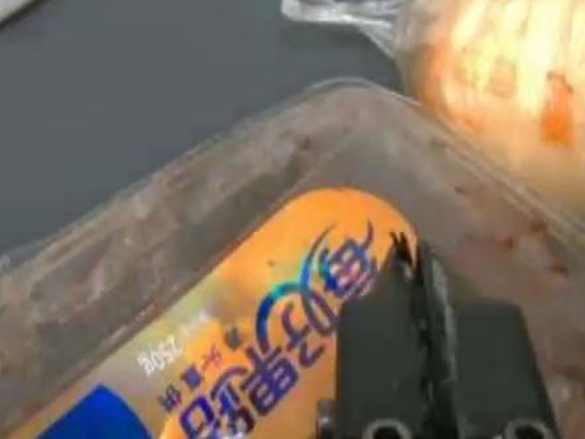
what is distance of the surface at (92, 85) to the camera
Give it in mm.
250 millimetres.
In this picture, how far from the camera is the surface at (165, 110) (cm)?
24.0 centimetres from the camera.
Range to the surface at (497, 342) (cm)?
Roughly 11.1 centimetres.
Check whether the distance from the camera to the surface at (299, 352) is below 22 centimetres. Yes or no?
yes
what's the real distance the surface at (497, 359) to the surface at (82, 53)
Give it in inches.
About 8.1 inches, straight-line.
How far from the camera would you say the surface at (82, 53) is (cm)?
Approximately 26.5 centimetres.
